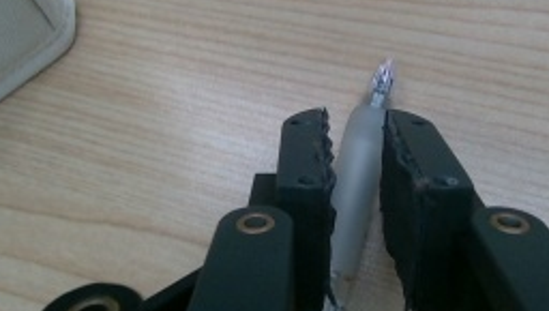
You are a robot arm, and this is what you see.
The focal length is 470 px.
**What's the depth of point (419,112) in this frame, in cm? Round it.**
I'd estimate 12 centimeters.

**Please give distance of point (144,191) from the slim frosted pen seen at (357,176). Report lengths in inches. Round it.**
Straight line: 2 inches.

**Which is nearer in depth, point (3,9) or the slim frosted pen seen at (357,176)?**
It's the slim frosted pen seen at (357,176).

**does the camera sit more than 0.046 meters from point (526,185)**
yes

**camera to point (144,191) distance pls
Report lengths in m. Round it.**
It's roughly 0.12 meters from the lens.

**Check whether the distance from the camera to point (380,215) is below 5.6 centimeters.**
no

